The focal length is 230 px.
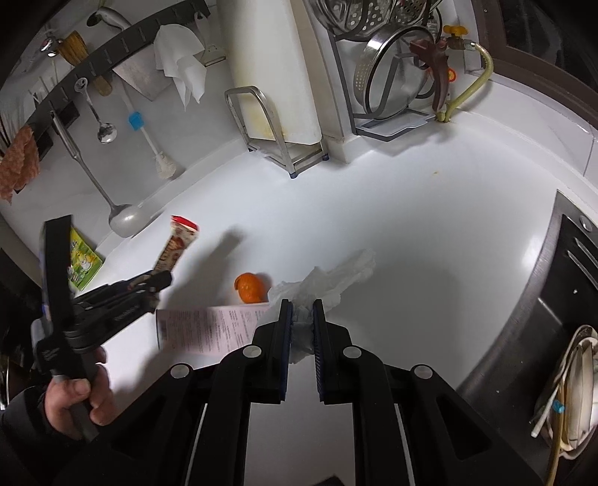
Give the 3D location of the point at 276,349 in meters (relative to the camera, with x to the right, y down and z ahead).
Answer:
(-0.009, 0.036, 0.083)

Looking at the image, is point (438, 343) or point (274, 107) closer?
point (438, 343)

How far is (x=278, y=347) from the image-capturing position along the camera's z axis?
84mm

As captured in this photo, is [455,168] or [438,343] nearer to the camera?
[438,343]

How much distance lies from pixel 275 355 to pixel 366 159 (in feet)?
1.171

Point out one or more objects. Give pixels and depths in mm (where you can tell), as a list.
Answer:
- printed paper slip (209, 329): 224 mm
- crumpled tissue (329, 280)

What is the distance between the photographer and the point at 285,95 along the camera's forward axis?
9.60 inches

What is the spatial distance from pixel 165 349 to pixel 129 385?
3.61 inches

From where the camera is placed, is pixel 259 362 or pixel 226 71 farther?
pixel 226 71

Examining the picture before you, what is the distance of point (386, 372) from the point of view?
0.226 feet

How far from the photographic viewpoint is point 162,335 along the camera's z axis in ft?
0.799

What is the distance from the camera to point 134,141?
0.352m

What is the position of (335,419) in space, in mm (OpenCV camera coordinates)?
(29, 135, 152)

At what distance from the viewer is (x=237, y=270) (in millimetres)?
280

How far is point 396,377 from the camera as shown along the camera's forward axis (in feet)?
0.222

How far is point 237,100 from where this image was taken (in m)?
0.397

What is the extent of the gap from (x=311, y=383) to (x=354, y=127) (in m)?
0.358

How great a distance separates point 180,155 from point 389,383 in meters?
0.550
